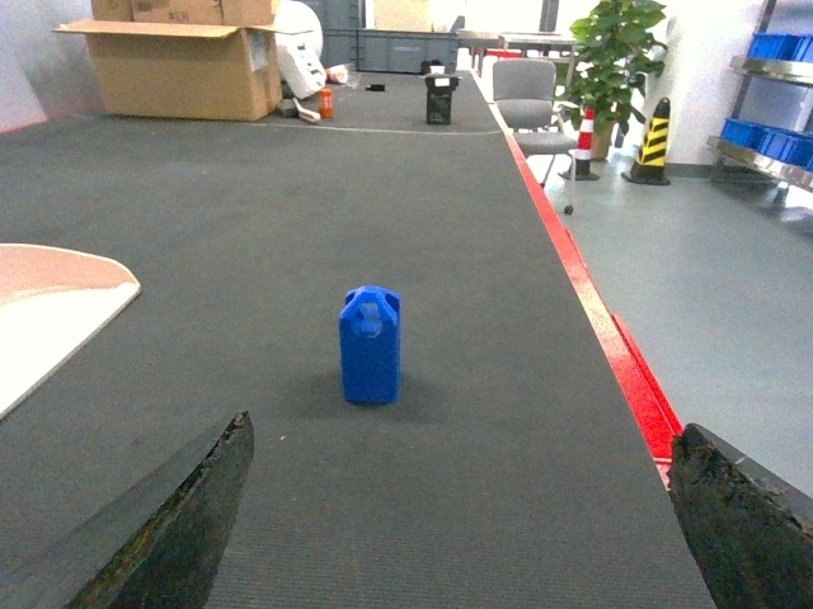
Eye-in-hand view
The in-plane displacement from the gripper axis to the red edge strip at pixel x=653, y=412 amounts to 19 centimetres to the right and 22 centimetres down.
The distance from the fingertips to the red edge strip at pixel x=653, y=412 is 38 centimetres.
